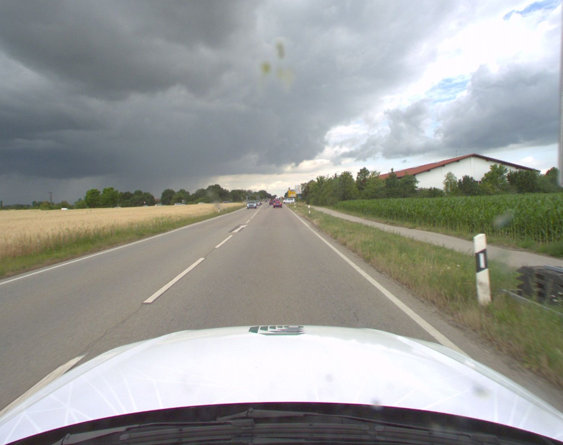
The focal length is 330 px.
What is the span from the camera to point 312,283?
6223 mm

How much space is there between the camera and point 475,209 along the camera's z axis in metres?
16.1

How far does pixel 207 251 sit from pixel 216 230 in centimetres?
794

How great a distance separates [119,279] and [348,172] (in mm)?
58133

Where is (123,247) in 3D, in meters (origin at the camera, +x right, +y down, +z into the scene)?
(-5.81, 0.90, 12.17)

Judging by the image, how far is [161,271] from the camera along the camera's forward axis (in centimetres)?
762

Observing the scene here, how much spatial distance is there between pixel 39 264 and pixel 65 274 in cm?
207

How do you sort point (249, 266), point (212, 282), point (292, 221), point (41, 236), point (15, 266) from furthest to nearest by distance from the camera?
point (292, 221) → point (41, 236) → point (15, 266) → point (249, 266) → point (212, 282)

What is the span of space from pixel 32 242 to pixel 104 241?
2.84m

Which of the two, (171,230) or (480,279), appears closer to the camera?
(480,279)

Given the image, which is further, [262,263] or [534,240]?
[534,240]

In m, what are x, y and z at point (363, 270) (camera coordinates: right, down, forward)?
(1.78, 1.00, 7.42)

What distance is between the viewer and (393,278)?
6457 millimetres

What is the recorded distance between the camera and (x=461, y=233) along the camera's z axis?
48.4 feet

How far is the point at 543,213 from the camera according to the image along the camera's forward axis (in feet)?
39.0

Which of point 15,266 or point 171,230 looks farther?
point 171,230

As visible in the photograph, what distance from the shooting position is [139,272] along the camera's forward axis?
7658mm

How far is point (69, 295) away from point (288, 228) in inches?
511

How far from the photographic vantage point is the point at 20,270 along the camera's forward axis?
8207 millimetres

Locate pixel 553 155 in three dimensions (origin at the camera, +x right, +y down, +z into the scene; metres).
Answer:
(2.92, -0.72, 3.65)

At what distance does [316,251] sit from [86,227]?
10363 mm

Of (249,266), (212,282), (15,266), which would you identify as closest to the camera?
(212,282)

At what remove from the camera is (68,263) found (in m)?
9.16
